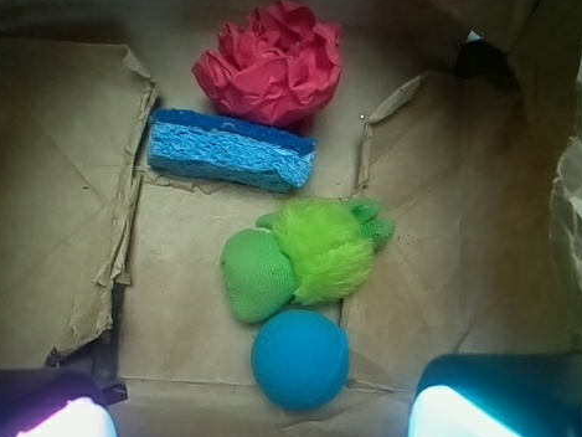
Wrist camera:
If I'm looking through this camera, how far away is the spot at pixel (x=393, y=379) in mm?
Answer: 189 mm.
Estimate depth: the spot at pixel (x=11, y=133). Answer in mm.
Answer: 175 mm.
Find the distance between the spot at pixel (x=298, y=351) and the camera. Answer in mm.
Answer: 158 mm.
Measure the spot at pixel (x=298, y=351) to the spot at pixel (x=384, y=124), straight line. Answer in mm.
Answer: 107 mm.
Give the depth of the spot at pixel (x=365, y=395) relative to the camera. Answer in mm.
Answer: 185 mm.
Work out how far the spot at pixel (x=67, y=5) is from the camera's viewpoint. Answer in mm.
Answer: 173 mm.
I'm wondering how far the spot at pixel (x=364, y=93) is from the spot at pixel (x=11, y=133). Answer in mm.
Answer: 166 mm.
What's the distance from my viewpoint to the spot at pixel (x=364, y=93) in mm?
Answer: 203 mm.
